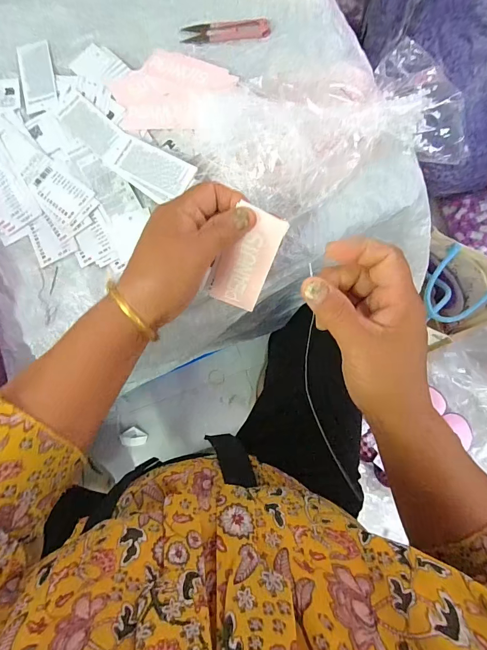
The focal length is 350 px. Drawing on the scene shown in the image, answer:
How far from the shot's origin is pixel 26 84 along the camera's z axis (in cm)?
40.8

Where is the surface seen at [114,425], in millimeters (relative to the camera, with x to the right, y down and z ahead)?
(-310, 240, 846)

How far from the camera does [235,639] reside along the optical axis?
6.53 inches

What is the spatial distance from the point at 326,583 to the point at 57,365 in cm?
22.6

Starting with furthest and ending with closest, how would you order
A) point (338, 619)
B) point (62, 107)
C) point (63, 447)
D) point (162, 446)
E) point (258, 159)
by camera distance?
point (162, 446) → point (62, 107) → point (258, 159) → point (63, 447) → point (338, 619)

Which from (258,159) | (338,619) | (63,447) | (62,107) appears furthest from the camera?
(62,107)

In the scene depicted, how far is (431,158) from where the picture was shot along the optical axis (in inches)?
15.52

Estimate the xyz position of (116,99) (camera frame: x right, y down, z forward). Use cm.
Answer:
(-14.4, -25.5, 39.8)

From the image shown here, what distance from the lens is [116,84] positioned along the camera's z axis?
404 mm

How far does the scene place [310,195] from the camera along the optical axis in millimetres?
367

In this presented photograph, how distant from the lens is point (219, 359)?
34.52 inches

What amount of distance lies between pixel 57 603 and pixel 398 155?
0.47m

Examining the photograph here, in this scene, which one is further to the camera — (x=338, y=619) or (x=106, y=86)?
(x=106, y=86)

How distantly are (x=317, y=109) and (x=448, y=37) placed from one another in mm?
525

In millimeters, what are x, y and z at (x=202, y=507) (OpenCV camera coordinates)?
(-31, 139, 270)

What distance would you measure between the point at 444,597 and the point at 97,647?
0.18 meters

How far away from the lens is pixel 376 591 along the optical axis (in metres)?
0.20

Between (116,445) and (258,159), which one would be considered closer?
(258,159)

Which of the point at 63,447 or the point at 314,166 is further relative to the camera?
the point at 314,166

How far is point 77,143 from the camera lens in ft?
1.28

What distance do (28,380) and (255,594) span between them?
0.659 ft

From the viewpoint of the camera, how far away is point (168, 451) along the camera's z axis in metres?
0.84

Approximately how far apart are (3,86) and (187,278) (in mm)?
362
